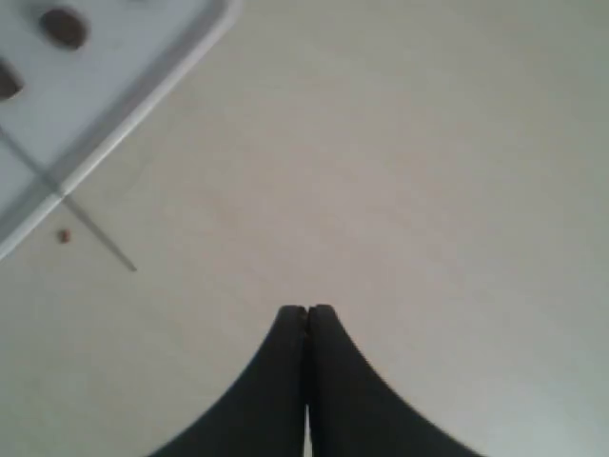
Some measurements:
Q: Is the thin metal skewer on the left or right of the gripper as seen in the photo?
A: Left
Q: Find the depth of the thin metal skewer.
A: 10.7 in
